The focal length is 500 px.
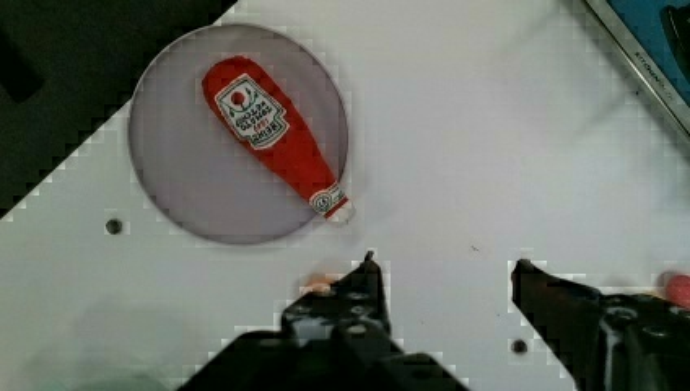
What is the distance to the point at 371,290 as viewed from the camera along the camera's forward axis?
0.445 ft

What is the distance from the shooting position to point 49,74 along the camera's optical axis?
4.056 ft

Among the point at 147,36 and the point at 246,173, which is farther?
the point at 147,36

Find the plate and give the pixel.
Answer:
(174, 178)

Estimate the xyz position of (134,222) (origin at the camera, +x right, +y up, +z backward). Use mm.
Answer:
(-243, -36, -558)

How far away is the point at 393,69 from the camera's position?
57.1cm

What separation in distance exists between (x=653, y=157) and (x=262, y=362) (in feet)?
2.03

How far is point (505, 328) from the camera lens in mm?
579

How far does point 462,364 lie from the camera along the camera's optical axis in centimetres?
57.8

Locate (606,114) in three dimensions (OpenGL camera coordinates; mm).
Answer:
(292, 86, -587)

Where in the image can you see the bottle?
(272, 136)

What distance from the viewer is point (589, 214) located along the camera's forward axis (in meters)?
0.58

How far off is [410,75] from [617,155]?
0.845 ft

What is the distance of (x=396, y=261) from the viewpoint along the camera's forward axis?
1.894 ft

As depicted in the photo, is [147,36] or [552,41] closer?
[552,41]

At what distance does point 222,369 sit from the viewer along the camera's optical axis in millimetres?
96

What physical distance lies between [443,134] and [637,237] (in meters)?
0.25

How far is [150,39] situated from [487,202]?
1.00 metres
